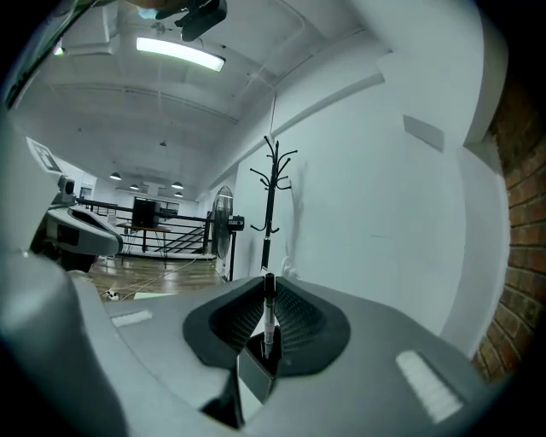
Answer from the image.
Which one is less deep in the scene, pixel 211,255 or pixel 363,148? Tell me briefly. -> Pixel 363,148.
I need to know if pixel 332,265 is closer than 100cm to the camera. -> yes
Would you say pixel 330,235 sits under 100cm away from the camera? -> yes
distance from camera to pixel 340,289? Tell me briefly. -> I'd estimate 61.0cm.
